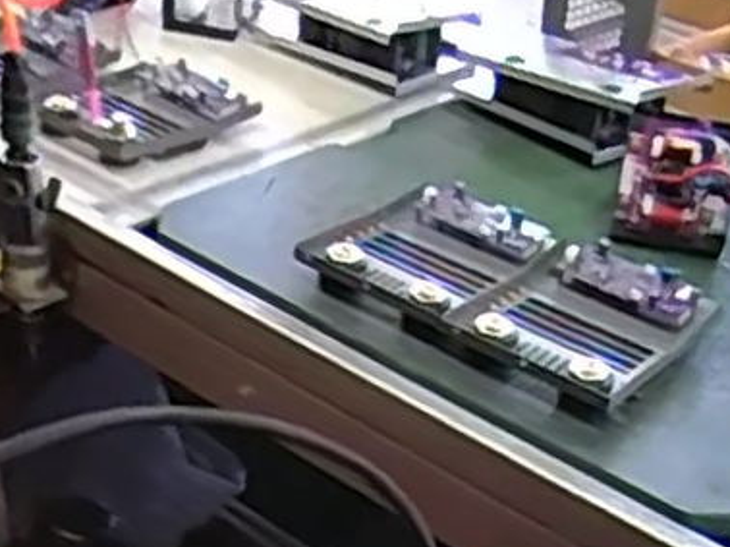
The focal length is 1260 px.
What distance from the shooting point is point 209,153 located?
126.5 cm

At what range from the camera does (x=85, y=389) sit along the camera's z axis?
1.603 metres

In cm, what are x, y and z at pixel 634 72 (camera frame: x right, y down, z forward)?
(28.0, -20.7, 131.7)

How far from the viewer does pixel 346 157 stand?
4.073 ft

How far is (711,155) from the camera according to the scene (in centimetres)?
109.2

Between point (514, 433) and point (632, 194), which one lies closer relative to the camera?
point (514, 433)

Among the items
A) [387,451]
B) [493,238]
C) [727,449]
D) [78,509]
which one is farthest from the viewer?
[78,509]

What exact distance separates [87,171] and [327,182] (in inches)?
8.57

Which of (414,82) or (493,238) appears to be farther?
(414,82)

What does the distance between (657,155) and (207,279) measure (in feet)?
1.344

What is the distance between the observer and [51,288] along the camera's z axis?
1.127 meters

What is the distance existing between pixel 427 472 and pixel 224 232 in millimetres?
289

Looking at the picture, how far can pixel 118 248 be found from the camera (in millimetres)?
1080

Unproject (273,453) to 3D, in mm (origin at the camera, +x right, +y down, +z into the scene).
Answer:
(-122, 238, 1671)

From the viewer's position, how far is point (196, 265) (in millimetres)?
1045

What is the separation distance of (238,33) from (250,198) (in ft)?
1.371

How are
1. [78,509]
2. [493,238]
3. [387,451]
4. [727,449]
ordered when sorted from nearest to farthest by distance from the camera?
[727,449], [387,451], [493,238], [78,509]

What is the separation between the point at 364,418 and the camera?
0.941 meters

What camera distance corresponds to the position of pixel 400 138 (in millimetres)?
1292

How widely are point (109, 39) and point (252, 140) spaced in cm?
23.6

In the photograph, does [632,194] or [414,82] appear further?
[414,82]

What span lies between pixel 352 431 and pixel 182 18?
73.7cm

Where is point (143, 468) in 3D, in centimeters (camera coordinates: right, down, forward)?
(-28.1, 24.9, 161.7)
